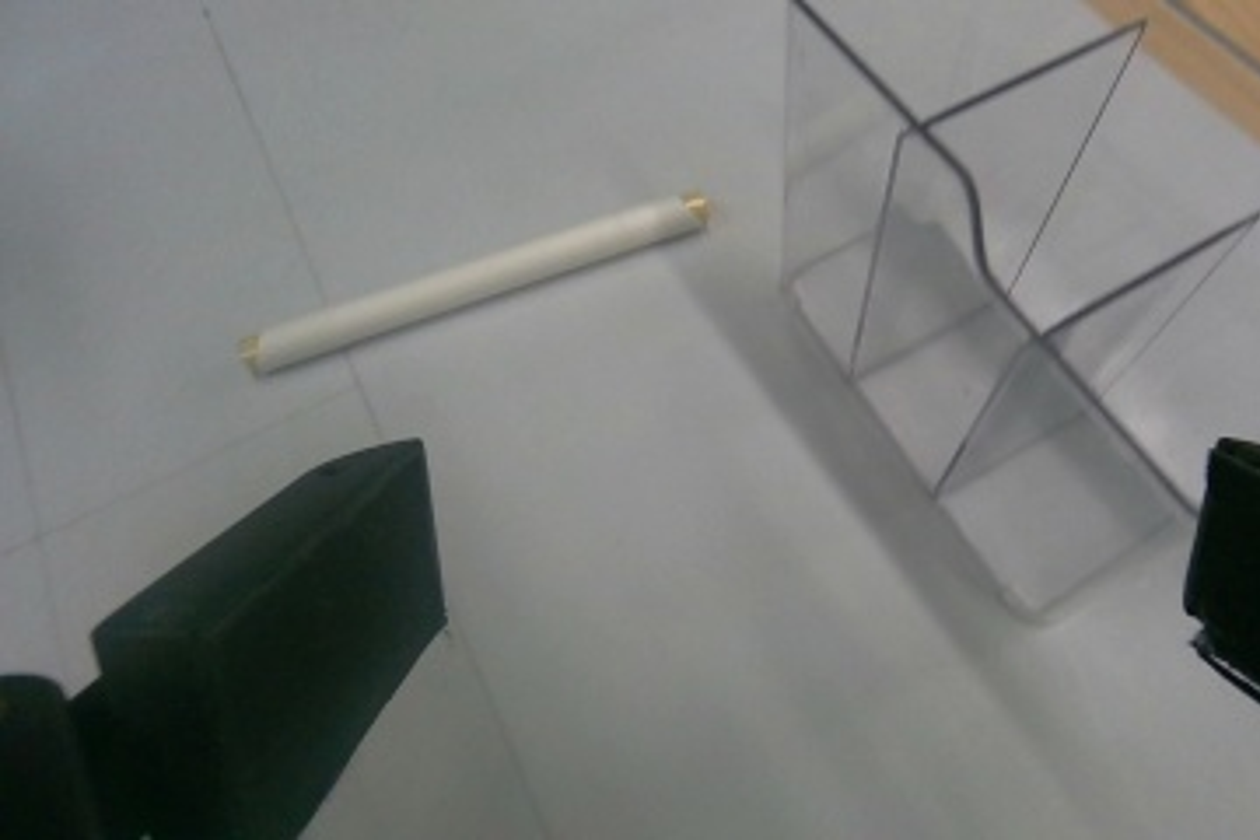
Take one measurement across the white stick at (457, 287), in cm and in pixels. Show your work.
Physical span ≈ 14.6 cm
Endpoints: (244, 358), (709, 204)
Span in pixels = sqrt((709 - 244)^2 + (358 - 204)^2) = 490 px
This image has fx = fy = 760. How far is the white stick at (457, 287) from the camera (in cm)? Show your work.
Distance from the camera = focal length * physical span / span in pixels = 760 * 14.6 / 490 = 22.6 cm
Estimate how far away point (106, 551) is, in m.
0.21
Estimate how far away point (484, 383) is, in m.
0.23
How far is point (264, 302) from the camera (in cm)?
24.0
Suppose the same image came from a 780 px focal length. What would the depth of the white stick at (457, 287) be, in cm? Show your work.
Distance from the camera = focal length * physical span / span in pixels = 780 * 14.6 / 490 = 23.2 cm
